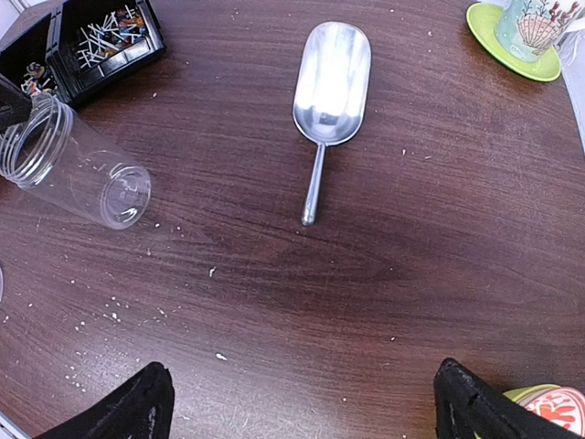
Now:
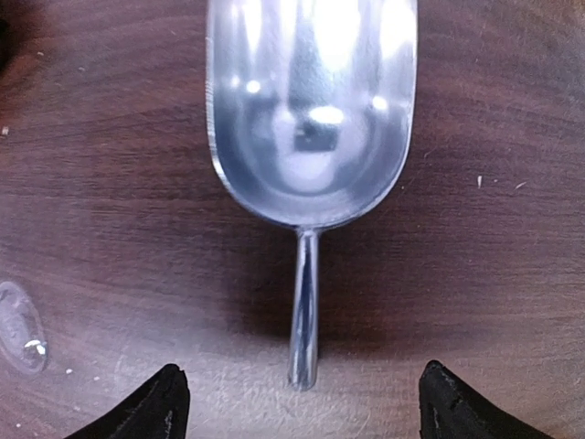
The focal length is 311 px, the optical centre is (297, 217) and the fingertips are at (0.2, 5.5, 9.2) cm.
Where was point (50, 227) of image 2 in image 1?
[181, 144]
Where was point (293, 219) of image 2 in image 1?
[317, 138]
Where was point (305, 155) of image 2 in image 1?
[324, 125]
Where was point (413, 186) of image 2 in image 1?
[369, 149]
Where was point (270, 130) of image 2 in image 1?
[311, 114]
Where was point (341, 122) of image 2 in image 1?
[339, 115]
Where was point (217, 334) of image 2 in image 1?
[267, 199]
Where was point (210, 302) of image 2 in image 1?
[268, 184]
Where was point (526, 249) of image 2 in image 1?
[431, 186]
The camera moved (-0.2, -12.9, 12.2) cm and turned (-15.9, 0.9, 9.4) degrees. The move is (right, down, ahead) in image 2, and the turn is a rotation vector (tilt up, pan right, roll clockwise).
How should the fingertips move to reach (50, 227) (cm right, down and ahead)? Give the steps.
Match in image 1: (181, 144)
Lens distortion: too large to triangulate
Depth ≈ 12.7 cm
Right of the camera ≈ -12.9 cm
Down from the camera ≈ 0.5 cm
Offset = (right, down, depth) - fingertips = (-12.9, 0.5, 12.7) - (0.2, 5.5, 9.2) = (-13.1, -5.0, 3.5) cm
Between the fingers? no
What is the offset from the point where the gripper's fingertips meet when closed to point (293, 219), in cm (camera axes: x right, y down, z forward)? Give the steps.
Match in image 1: (317, 138)
Lens distortion: small
With the camera's turn undone = (317, 138) rotated by (15.9, -0.9, -9.4) degrees = (292, 35)
Disparity in y = 35 - 219 = -184 px
Pixels from centre = 35 - 217 = -182 px
Depth = (focal length · move down - pixels from centre · move ahead) / disparity = (311 · (-12.9) - (-182) · 12.2) / (-184) = (-4011.9 - (-2220.4)) / (-184) = -1791.5 / (-184) = 9.7 cm
Right of the camera = (x - centre x) · depth / focal length = (293 - 297) · 9.7 / 311 = -0.1 cm
Down from the camera = (y - centre y) · depth / focal length = (219 - 217) · 9.7 / 311 = 0.1 cm
Offset = (right, down, depth) - fingertips = (-0.1, 0.1, 9.7) - (0.2, 5.5, 9.2) = (-0.3, -5.4, 0.5) cm
Between the fingers? no
